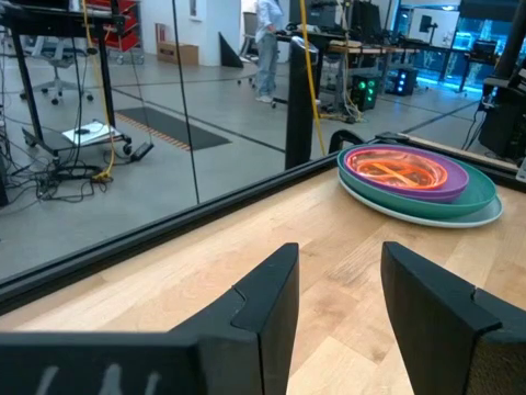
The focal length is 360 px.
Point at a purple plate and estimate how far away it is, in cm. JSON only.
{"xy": [439, 195], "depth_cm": 49.3}
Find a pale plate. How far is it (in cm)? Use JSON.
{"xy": [486, 215], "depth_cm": 50.9}
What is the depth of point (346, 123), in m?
4.38
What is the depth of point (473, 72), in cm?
505.8
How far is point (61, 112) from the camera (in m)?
3.48
